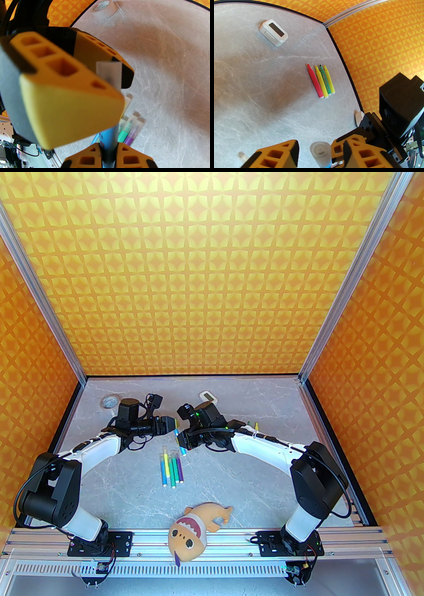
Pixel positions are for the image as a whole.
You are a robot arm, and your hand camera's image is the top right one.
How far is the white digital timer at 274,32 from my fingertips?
Roughly 28 cm
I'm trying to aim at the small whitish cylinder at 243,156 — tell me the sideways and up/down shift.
Left 13 cm, down 9 cm
